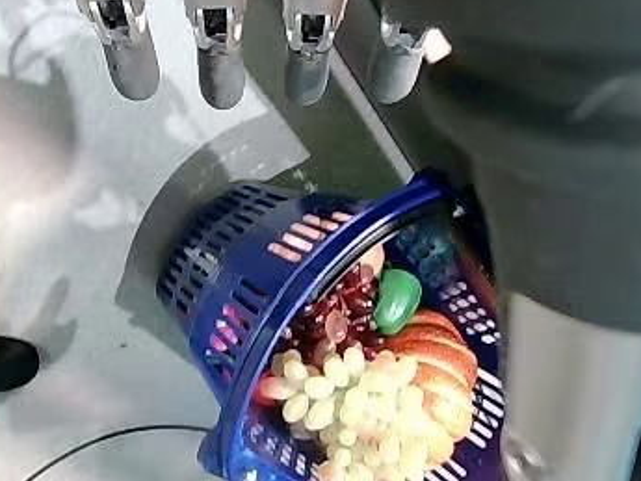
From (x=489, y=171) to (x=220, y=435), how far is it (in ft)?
1.441

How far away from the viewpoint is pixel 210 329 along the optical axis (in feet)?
1.806

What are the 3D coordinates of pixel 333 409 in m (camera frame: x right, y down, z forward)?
(0.011, 0.168, 0.579)

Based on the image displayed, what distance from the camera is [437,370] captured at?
2.234 ft

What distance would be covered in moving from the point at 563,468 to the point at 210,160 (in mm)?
706

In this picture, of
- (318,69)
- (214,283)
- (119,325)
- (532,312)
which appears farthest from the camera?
(119,325)

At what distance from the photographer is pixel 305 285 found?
45.3 centimetres

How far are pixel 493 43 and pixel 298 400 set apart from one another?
54.7 centimetres

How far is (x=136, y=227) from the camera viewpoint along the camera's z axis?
716 millimetres

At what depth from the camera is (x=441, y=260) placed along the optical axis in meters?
0.667

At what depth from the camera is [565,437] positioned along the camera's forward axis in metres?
0.077

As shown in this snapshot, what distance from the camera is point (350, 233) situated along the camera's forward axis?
47.4 centimetres

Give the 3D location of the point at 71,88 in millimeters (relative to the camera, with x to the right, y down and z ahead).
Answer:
(-278, -169, 626)

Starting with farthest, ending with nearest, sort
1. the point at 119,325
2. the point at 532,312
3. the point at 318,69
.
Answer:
1. the point at 119,325
2. the point at 318,69
3. the point at 532,312

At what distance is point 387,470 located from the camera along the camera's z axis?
623mm

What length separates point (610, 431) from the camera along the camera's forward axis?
0.072m

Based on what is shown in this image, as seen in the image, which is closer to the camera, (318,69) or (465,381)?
(318,69)

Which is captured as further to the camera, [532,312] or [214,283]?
[214,283]

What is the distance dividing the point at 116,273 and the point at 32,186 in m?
0.150

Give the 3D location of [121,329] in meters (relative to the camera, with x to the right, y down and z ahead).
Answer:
(-0.263, 0.119, 0.742)

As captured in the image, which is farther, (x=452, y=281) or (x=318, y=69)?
(x=452, y=281)

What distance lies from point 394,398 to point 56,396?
1.403ft

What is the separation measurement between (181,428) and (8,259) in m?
0.369
